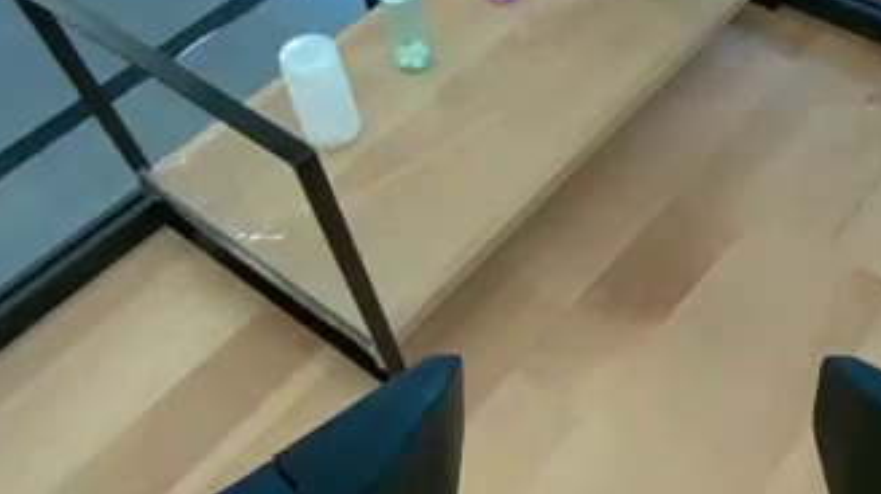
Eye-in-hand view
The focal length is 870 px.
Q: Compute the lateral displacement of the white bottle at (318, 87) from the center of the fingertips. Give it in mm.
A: left by 144 millimeters
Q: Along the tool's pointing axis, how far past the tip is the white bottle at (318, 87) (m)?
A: approximately 0.382 meters
